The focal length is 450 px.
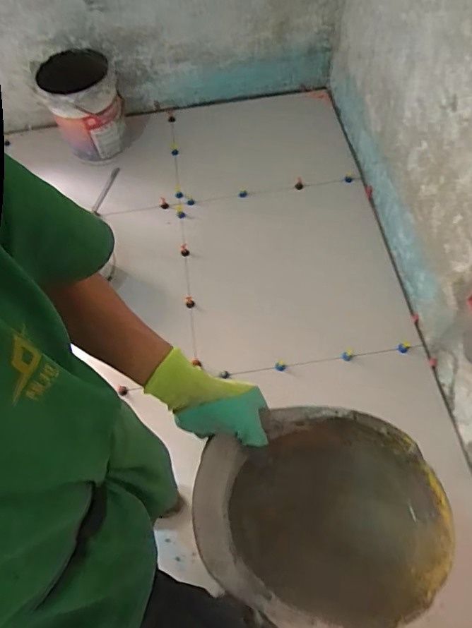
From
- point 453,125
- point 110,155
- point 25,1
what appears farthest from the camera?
point 110,155

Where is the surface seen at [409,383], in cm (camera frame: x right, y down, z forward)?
(54.0, 21.7, 138.6)

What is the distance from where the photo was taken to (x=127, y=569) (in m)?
0.518

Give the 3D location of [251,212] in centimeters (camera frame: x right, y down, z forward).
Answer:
(6.1, -38.9, 170.7)

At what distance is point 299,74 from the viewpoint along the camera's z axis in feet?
5.751

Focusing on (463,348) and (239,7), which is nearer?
(463,348)

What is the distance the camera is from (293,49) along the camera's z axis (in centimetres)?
167.3

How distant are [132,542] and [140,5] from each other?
1.591 meters

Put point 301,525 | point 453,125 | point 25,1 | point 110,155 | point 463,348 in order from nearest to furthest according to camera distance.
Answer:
1. point 301,525
2. point 453,125
3. point 463,348
4. point 25,1
5. point 110,155

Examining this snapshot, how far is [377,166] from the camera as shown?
1.550m

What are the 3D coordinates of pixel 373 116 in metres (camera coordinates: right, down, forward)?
(0.481, -0.694, 1.559)

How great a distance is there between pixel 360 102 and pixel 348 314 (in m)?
0.774

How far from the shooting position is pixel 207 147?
1.741 m

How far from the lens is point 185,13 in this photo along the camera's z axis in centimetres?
147.5

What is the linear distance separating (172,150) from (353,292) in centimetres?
90.5

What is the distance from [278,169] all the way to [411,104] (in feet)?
1.924

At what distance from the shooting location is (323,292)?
1592 millimetres

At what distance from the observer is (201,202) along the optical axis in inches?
65.99

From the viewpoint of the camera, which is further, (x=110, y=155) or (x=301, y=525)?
(x=110, y=155)

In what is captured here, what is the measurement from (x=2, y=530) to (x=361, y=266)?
1489 mm

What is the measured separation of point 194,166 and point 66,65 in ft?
1.791

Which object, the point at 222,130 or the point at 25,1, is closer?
the point at 25,1

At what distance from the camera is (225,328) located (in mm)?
1501
